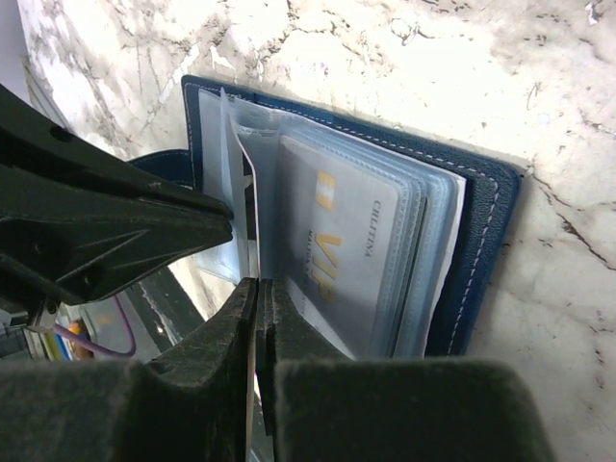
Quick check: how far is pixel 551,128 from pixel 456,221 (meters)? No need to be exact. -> They're about 0.03 meters apart.
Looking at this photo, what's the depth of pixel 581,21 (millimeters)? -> About 82 millimeters from the camera.
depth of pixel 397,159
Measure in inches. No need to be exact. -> About 5 inches from the camera.
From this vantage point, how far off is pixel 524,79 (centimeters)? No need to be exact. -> 9 centimeters.
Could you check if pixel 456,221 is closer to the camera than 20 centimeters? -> Yep
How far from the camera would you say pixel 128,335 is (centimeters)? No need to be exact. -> It's about 47 centimeters away.
